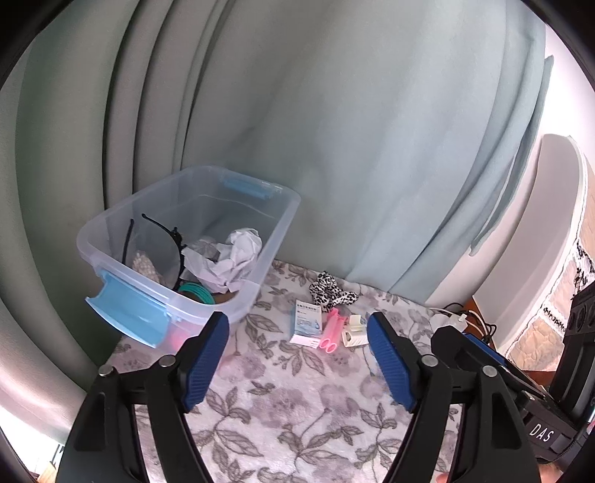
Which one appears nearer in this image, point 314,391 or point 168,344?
point 168,344

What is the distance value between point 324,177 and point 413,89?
0.22m

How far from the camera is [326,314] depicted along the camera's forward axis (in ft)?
1.34

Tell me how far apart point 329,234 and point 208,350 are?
376mm

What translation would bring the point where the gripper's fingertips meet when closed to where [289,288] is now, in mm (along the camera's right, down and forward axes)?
(-11, 29, 313)

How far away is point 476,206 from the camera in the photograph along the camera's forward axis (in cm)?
31.4

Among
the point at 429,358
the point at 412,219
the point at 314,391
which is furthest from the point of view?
the point at 412,219

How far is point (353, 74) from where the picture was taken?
25.4 cm

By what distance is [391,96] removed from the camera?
26.3 centimetres

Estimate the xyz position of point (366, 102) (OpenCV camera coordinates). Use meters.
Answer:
(0.108, -0.232, 0.278)

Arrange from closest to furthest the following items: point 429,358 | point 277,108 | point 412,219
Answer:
point 429,358 → point 277,108 → point 412,219

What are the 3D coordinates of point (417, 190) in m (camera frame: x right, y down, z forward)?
(0.202, -0.108, 0.331)

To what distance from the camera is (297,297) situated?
1.397 feet

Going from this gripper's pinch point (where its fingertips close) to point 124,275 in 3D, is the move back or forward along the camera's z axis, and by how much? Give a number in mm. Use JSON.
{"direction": "forward", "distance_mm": 23}

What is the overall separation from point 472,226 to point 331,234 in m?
0.30

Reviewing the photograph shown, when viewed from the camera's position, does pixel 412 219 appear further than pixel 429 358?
Yes

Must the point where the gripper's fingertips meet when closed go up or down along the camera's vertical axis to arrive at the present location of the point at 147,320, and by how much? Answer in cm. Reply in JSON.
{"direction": "down", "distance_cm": 2.2}

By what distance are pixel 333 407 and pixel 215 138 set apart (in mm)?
469

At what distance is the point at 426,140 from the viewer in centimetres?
28.6

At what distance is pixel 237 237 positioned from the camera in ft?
0.93

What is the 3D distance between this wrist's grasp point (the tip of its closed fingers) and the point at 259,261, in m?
0.10

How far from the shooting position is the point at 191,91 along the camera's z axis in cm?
26.8

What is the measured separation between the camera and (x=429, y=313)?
493 millimetres

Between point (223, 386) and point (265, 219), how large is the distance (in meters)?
0.30

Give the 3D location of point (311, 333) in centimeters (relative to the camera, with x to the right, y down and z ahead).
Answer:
(2.4, 11.9, 33.5)

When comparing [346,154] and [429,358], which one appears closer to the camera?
[429,358]

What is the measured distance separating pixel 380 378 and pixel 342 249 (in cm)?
25.8
